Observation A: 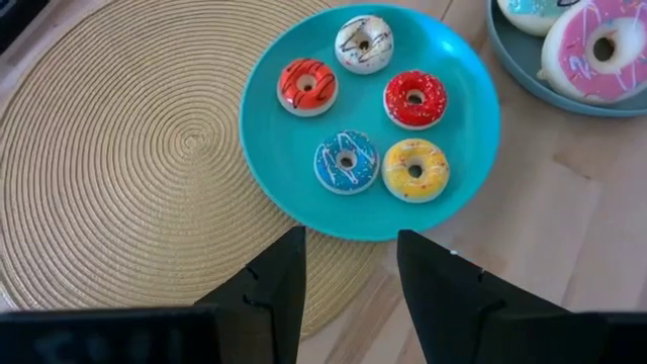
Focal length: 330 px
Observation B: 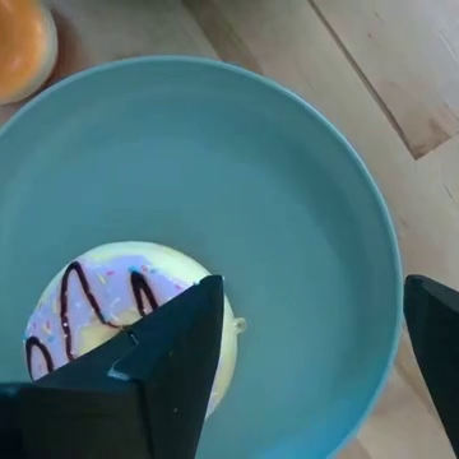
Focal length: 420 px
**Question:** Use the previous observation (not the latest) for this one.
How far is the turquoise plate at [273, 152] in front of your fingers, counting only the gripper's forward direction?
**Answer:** 6.2 inches

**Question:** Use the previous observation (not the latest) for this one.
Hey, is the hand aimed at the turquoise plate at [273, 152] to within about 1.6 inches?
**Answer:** no

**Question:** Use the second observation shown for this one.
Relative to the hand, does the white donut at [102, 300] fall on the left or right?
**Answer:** left

